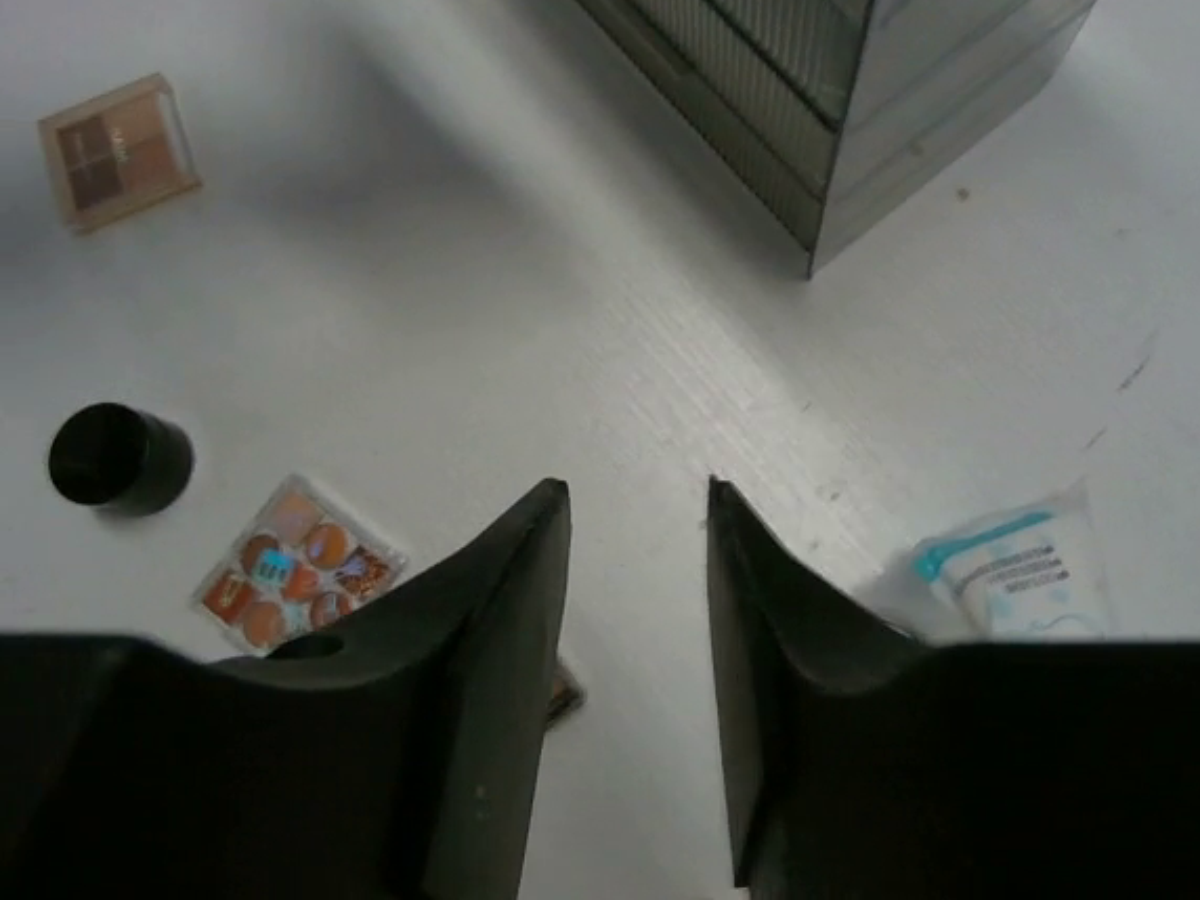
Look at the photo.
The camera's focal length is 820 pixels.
> will need to grip the brown-squared palette @ column 118, row 156, how wide is it
2.8 inches
> In this picture, how far from the camera is the brown-squared palette @ column 118, row 156?
16.4 inches
> Along the viewing direction, how far away is the white packet?
11.8 inches
